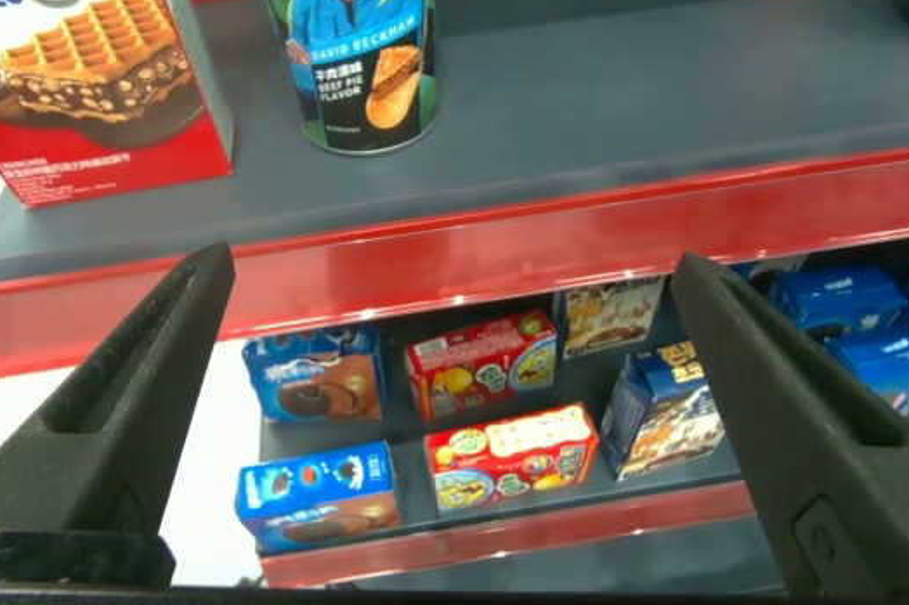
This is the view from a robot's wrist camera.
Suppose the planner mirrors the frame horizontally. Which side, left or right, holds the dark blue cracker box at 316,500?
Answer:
right
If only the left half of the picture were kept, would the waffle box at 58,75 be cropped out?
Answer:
no
